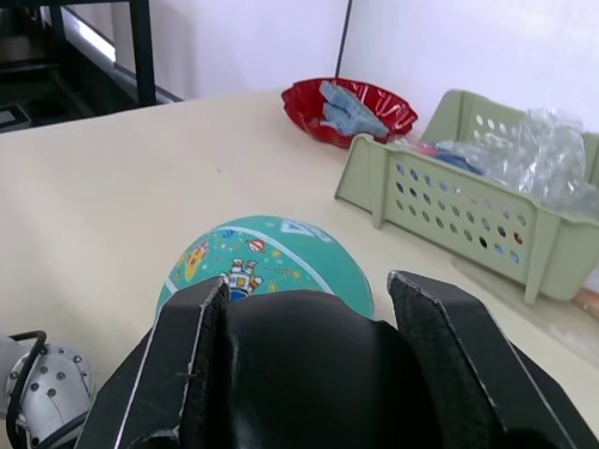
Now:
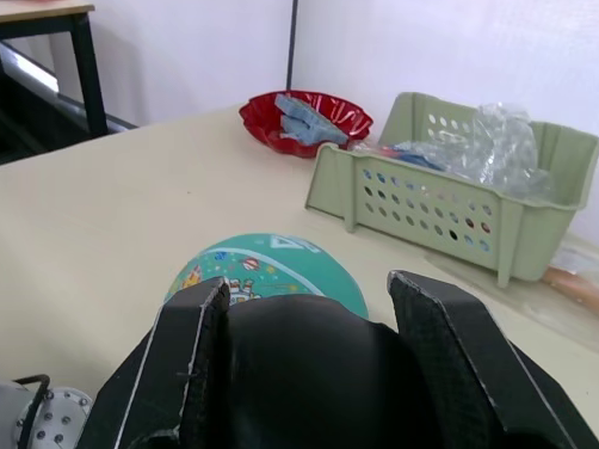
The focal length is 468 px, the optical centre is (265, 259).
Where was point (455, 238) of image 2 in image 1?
[484, 245]
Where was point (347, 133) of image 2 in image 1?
[390, 126]
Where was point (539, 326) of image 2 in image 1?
[562, 348]
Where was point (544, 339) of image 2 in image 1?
[565, 362]
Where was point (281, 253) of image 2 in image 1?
[289, 238]
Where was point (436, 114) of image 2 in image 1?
[484, 115]
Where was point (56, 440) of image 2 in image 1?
[49, 394]
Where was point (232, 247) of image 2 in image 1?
[241, 227]
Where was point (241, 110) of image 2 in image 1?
[284, 94]
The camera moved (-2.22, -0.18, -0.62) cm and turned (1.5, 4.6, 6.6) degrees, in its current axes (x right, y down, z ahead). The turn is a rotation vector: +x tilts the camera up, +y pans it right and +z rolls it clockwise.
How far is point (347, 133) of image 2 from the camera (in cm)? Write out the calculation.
Match in image 1: (390, 126)
Lens distortion: small
Without the rotation = (390, 126) rotated by (-1.5, -4.6, -6.6) degrees = (335, 130)
Parallax in x = 335 − 347 = -12 px
Pixels from centre = 335 − 265 = 70 px
Depth = (focal length × move right − pixels from centre × move ahead) / parallax = (468 × (-2.22) − 70 × (-0.62)) / (-12) = (-1038.96 − (-43.4)) / (-12) = -995.56 / (-12) = 83.0 cm
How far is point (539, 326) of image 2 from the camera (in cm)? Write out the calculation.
Match in image 1: (562, 348)
Lens distortion: small
Without the rotation = (562, 348) rotated by (-1.5, -4.6, -6.6) degrees = (521, 325)
Parallax in x = 521 − 539 = -18 px
Pixels from centre = 521 − 265 = 256 px
Depth = (focal length × move right − pixels from centre × move ahead) / parallax = (468 × (-2.22) − 256 × (-0.62)) / (-18) = (-1038.96 − (-158.72)) / (-18) = -880.24 / (-18) = 48.9 cm
